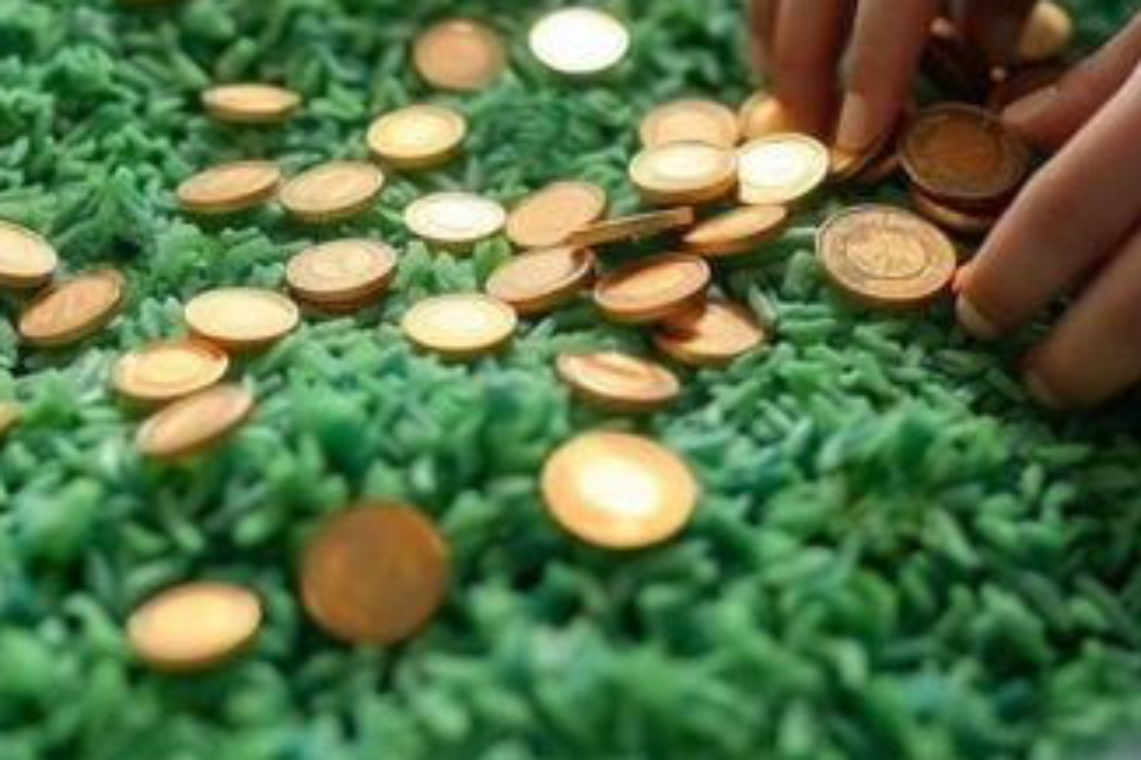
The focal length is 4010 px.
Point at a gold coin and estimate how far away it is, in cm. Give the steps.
Pixel: (617, 492)
Endpoints: (544, 478), (694, 502)
Apparent size = sqrt((694 - 544)^2 + (502 - 478)^2) = 152 px
Real size ≈ 2.5 cm
Distance = focal length * real size / apparent size = 4010 * 2.5 / 152 = 66.0 cm
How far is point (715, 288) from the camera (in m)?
0.715
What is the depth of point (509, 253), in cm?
72.8
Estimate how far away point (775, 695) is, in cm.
63.4
